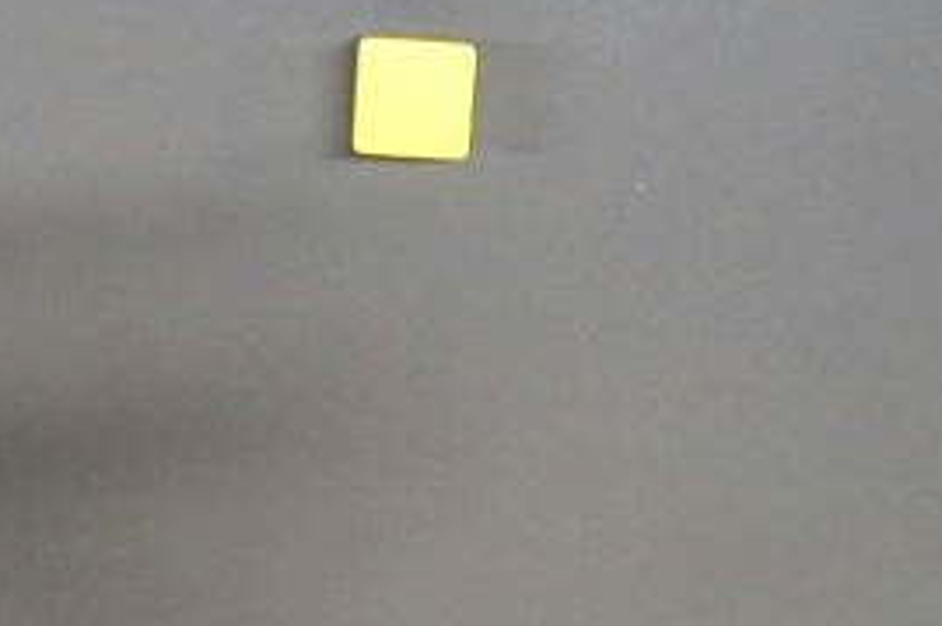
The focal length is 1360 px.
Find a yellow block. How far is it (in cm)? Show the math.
Location: (411, 85)
Edges: (355, 97), (474, 97)
Size in pixels = 474 − 355 = 119 px
True size ≈ 5.0 cm
Distance = focal length × true size ÷ size in pixels = 1360 × 5.0 ÷ 119 = 57.1 cm
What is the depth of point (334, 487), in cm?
65.8
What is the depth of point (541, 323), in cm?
64.1
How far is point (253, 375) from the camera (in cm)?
64.7
